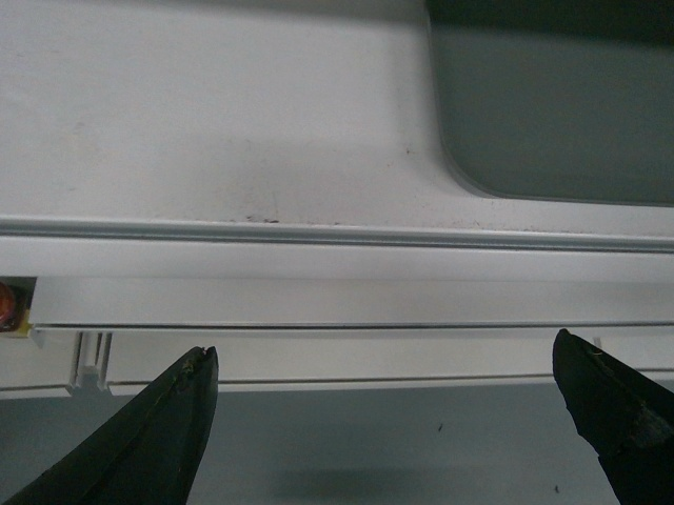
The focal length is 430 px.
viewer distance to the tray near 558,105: 9.8 inches
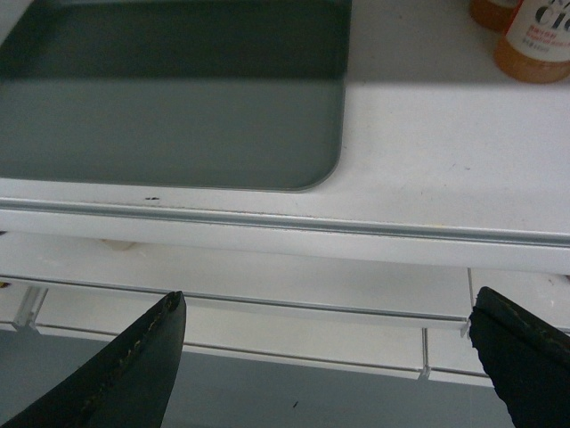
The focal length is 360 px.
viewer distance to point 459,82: 12.1 inches
